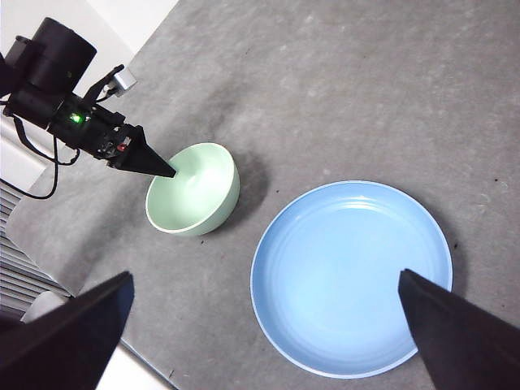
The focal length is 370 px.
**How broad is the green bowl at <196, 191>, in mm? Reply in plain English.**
The true width of the green bowl at <196, 191> is 133 millimetres.

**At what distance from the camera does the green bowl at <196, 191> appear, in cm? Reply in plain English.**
Seen from the camera, the green bowl at <196, 191> lies at a depth of 52.9 centimetres.

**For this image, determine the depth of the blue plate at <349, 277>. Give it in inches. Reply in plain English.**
From the lens, the blue plate at <349, 277> is about 14.7 inches away.

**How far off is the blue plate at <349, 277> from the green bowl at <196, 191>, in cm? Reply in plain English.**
As the crow flies, the green bowl at <196, 191> to the blue plate at <349, 277> is 25.8 centimetres.

